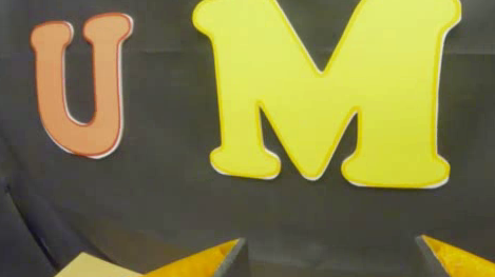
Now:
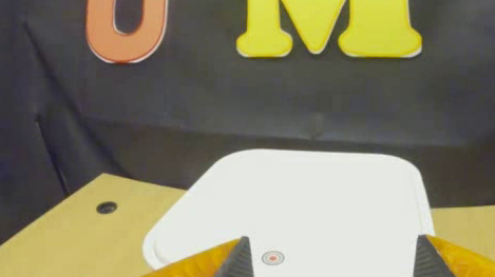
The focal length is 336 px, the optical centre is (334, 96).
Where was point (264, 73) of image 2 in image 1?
[247, 194]
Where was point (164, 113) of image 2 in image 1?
[135, 218]
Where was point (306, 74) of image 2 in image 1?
[299, 201]
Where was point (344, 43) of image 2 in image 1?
[349, 170]
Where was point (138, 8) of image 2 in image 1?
[90, 94]
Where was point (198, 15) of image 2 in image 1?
[159, 115]
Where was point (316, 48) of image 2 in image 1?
[311, 174]
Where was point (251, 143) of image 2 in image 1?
hidden
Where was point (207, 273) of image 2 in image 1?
on the gripper
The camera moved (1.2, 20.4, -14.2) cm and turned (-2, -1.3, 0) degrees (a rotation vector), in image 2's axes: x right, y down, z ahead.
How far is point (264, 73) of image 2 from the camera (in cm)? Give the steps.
Match in image 1: (247, 194)
Lens distortion: too large to triangulate
Estimated depth: about 62.8 cm
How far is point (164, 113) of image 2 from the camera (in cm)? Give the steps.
Match in image 1: (135, 218)
Lens distortion: too large to triangulate
Estimated depth: about 67.7 cm
